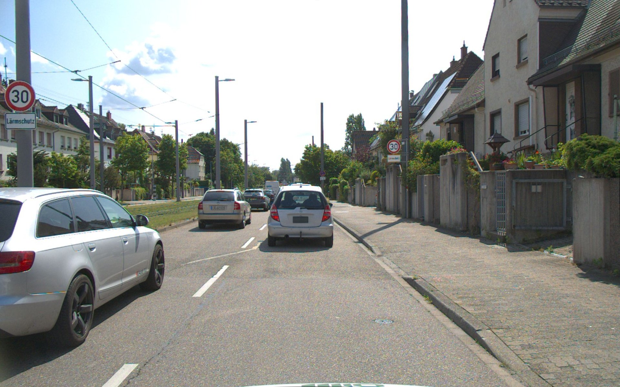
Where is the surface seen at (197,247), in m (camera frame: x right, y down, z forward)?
(-2.98, 1.39, 13.22)

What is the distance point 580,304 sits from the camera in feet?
20.8

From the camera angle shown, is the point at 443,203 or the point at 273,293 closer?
the point at 273,293

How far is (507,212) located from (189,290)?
8746 millimetres

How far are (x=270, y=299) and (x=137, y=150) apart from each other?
61.4 meters

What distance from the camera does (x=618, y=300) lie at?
6.41 m

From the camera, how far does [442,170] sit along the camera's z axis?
18.5 metres

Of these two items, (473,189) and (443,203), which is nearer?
(473,189)

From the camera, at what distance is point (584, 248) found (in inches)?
368

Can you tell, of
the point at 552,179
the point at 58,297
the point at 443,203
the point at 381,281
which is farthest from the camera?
the point at 443,203

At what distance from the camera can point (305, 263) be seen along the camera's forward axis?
1084cm

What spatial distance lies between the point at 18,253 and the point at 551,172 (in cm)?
1173

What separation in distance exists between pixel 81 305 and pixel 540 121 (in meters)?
19.5

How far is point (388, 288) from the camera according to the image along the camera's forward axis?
808 centimetres

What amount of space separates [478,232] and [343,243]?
4.01 m

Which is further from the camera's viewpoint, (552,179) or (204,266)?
(552,179)

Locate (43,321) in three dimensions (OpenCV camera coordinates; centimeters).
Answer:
(-226, 104, 435)

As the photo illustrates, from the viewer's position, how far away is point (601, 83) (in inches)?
642

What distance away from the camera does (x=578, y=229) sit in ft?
31.2

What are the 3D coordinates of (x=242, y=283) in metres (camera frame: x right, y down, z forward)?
(-1.15, 1.42, 8.32)

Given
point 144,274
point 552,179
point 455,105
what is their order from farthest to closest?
point 455,105
point 552,179
point 144,274

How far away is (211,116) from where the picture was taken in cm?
3587

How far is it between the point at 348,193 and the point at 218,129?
19435mm
